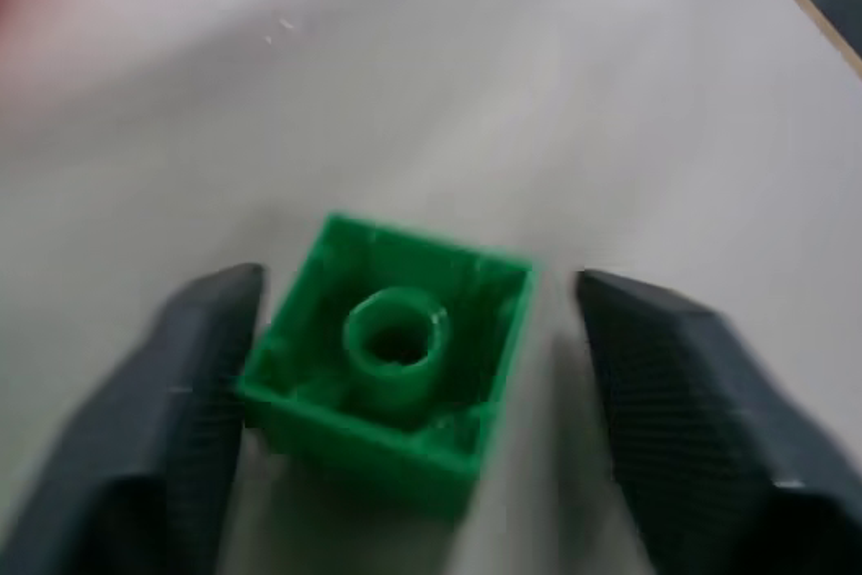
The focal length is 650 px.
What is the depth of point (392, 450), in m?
0.076
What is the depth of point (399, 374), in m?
0.083
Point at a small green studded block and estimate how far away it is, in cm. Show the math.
Position in the image: (377, 374)
Edge pixels: (342, 479), (421, 237)
Size in pixels = √((421 − 342)² + (479 − 237)²) = 255 px
Real size ≈ 3.5 cm
Distance from the camera = focal length × real size ÷ size in pixels = 650 × 3.5 ÷ 255 = 8.9 cm
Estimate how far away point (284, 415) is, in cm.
8.0
